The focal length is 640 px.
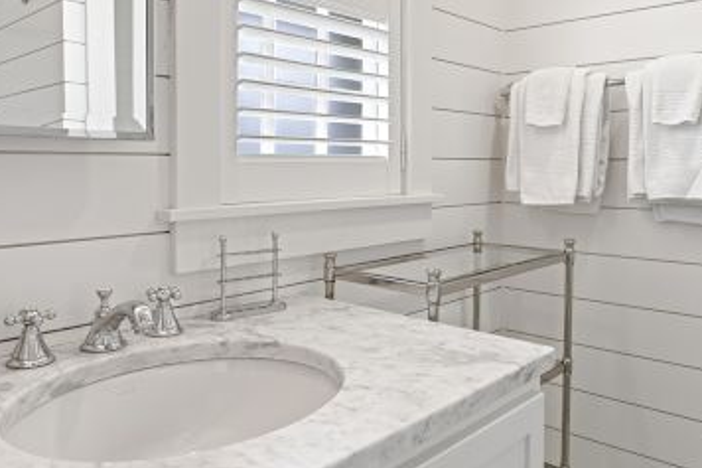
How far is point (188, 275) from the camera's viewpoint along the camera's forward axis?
1117 mm

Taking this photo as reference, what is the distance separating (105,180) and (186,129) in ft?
0.53

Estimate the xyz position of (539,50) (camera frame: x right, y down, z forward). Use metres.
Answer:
(0.53, -0.52, 1.78)

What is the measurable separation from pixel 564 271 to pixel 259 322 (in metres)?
0.97

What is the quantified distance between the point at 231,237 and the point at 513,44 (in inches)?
43.6

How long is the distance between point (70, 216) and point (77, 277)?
0.09 m

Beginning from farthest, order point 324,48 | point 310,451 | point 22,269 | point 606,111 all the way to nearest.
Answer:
point 606,111 > point 324,48 > point 22,269 > point 310,451

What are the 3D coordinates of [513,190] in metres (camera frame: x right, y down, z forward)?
(0.44, -0.12, 1.76)

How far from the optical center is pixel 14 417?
757 millimetres

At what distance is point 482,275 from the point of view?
134 cm

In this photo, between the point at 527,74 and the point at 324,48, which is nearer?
the point at 324,48

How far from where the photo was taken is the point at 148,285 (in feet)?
3.49

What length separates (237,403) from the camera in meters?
0.99

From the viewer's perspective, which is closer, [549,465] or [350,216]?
[350,216]

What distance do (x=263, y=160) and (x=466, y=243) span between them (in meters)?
0.77

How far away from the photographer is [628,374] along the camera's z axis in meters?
1.70

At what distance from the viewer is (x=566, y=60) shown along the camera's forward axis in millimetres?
1726

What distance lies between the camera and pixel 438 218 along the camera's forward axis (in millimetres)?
1671

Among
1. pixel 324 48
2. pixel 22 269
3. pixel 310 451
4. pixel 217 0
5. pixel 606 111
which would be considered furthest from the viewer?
pixel 606 111

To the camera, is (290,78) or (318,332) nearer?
(318,332)

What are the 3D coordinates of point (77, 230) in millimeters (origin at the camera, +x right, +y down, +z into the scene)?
(-415, -7, 964)

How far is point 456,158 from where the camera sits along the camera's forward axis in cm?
172

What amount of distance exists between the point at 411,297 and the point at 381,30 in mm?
649
